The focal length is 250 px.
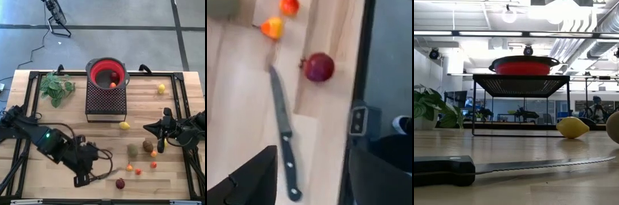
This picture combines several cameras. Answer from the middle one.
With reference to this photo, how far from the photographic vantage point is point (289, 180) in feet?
1.18

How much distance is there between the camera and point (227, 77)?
14.46 inches

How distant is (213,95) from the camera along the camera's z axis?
0.36 meters

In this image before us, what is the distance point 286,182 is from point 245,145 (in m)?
0.09

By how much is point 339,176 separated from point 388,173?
0.33 metres

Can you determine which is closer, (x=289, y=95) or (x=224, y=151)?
(x=224, y=151)

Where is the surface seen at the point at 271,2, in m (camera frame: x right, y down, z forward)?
(-0.062, -0.162, 0.404)

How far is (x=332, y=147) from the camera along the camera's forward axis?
397 millimetres

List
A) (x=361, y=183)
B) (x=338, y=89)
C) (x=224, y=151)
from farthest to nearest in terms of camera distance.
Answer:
(x=338, y=89) > (x=224, y=151) > (x=361, y=183)

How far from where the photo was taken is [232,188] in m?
0.06

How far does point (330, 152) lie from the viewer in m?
0.40

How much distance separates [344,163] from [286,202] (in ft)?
0.37

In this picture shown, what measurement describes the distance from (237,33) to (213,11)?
0.05 metres

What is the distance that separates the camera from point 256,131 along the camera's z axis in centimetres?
36.7

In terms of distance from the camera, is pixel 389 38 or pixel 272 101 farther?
pixel 389 38

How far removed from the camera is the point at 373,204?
0.08m

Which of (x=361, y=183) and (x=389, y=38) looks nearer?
(x=361, y=183)

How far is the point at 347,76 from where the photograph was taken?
42.1cm

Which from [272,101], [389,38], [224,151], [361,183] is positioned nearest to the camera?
[361,183]

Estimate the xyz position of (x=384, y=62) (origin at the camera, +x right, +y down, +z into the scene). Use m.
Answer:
(0.427, -0.228, 1.461)

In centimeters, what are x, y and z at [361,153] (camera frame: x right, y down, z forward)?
(2.0, 2.0, 9.5)

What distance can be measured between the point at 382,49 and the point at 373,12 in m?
1.07

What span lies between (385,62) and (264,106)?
1.22 meters
